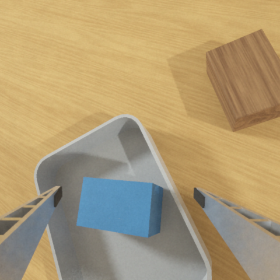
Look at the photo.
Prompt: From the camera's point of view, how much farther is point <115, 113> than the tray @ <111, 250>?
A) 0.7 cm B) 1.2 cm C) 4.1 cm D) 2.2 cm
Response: C) 4.1 cm

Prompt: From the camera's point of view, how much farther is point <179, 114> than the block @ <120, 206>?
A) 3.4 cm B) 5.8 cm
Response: B) 5.8 cm

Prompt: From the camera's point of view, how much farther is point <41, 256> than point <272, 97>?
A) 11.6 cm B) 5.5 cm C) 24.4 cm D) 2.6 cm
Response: B) 5.5 cm

